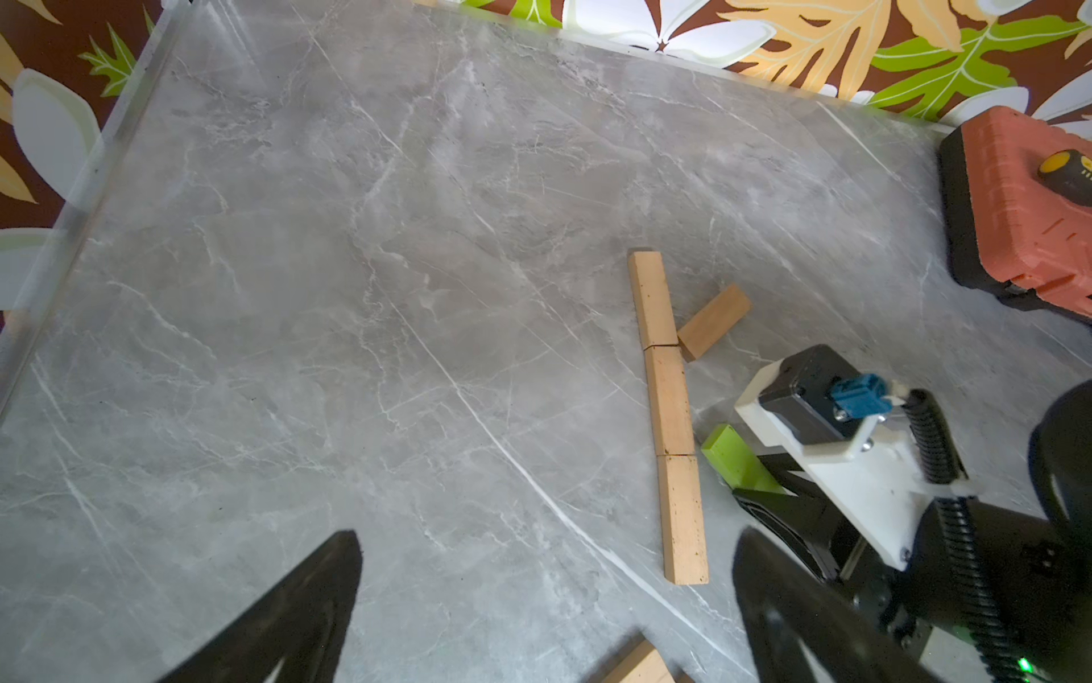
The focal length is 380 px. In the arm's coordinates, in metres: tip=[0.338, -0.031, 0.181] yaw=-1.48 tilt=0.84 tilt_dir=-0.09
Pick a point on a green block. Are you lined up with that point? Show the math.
Green block: pixel (733, 459)
Spot straight below the gripper: (493, 513)
Error right in the picture ≈ 0.168 m
Error up in the picture ≈ 0.032 m
Picture right, in the arm's axes = (cos(yaw), sin(yaw)) = (cos(-1.48), sin(-1.48)) = (0.091, -0.996)
Picture up, in the arm's axes = (-sin(yaw), cos(yaw)) = (0.996, 0.091)
Move = error right × picture right + error up × picture up = 0.168 × (0.091, -0.996) + 0.032 × (0.996, 0.091) = (0.047, -0.164) m
New position = tip + move = (0.338, -0.031) + (0.047, -0.164) = (0.385, -0.195) m
Length of the move = √(0.047² + (-0.164)²) = 0.171 m
Lined up (within 0.02 m)? 0.171 ≥ 0.02, so no
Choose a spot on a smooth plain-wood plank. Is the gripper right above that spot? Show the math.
Smooth plain-wood plank: pixel (646, 262)
Spot straight below the gripper: (493, 513)
Error right in the picture ≈ 0.117 m
Error up in the picture ≈ 0.177 m
Picture right, in the arm's axes = (cos(yaw), sin(yaw)) = (cos(-1.48), sin(-1.48)) = (0.091, -0.996)
Picture up, in the arm's axes = (-sin(yaw), cos(yaw)) = (0.996, 0.091)
Move = error right × picture right + error up × picture up = 0.117 × (0.091, -0.996) + 0.177 × (0.996, 0.091) = (0.187, -0.100) m
New position = tip + move = (0.338, -0.031) + (0.187, -0.100) = (0.525, -0.131) m
Length of the move = √(0.187² + (-0.100)²) = 0.212 m
Lined up (within 0.02 m)? 0.212 ≥ 0.02, so no
